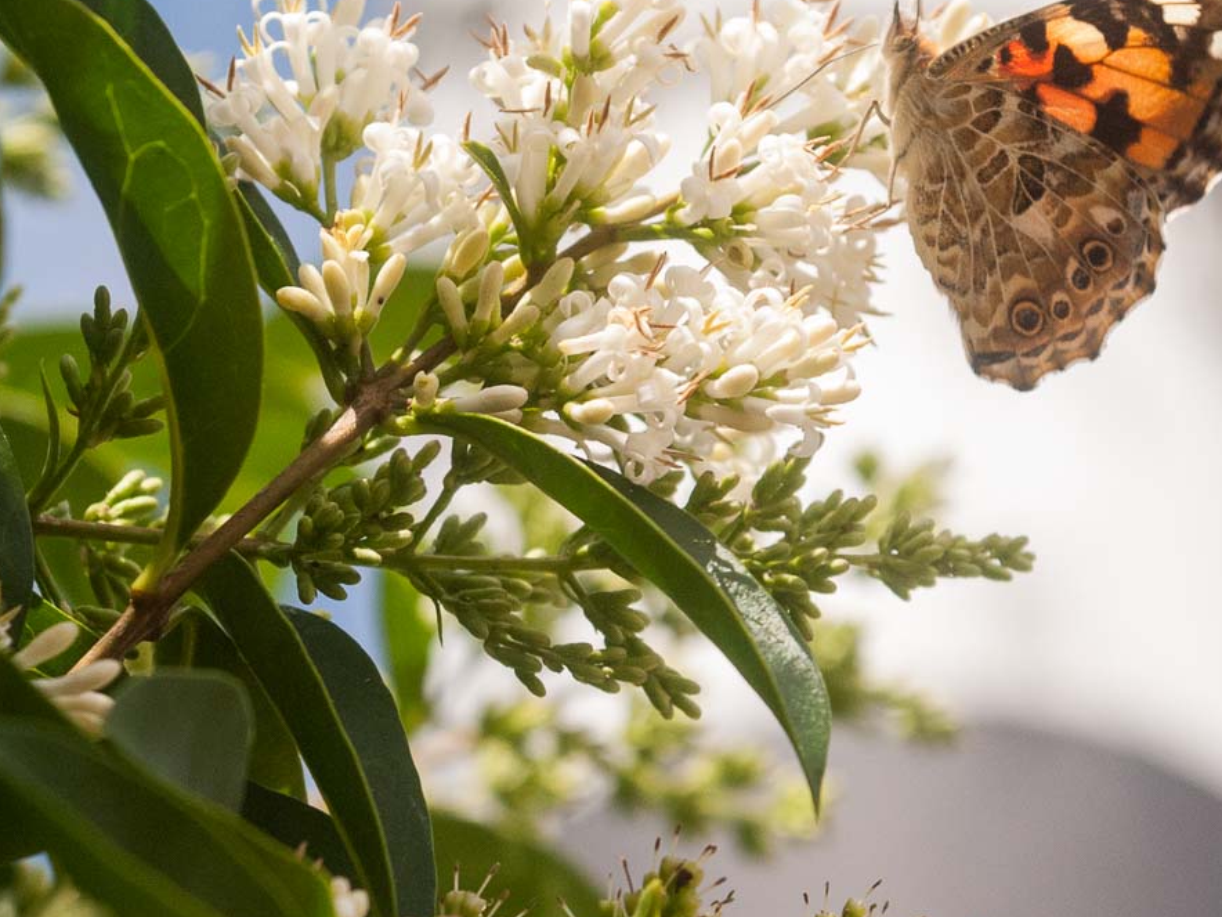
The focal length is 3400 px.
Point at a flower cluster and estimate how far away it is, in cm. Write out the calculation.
Position in the image: (586, 201)
Edges: (208, 97), (870, 291)
Apparent size = √((870 − 208)² + (291 − 97)²) = 690 px
Physical size ≈ 6.4 cm
Depth = focal length × physical size ÷ apparent size = 3400 × 6.4 ÷ 690 = 31.5 cm
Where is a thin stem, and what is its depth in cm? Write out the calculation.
Position in the image: (292, 479)
Edges: (73, 668), (618, 226)
Apparent size = √((618 − 73)² + (668 − 226)²) = 702 px
Physical size ≈ 6.0 cm
Depth = focal length × physical size ÷ apparent size = 3400 × 6.0 ÷ 702 = 29.1 cm
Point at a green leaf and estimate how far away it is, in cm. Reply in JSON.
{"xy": [140, 204], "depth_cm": 29.5}
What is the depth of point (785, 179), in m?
0.324
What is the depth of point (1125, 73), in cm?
44.0
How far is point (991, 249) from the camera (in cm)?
43.5
